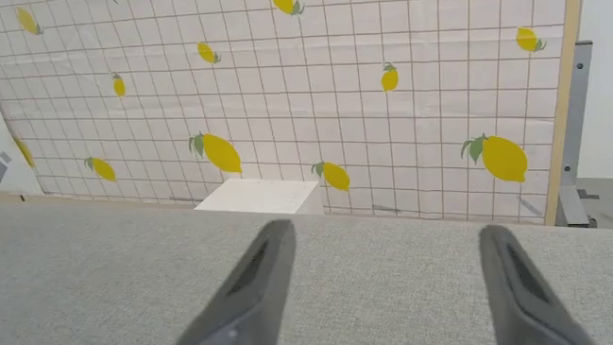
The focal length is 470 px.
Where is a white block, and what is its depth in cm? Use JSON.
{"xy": [254, 196], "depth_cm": 95.9}
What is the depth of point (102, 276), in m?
0.351
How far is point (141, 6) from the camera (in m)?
0.894
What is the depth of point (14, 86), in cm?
107.1
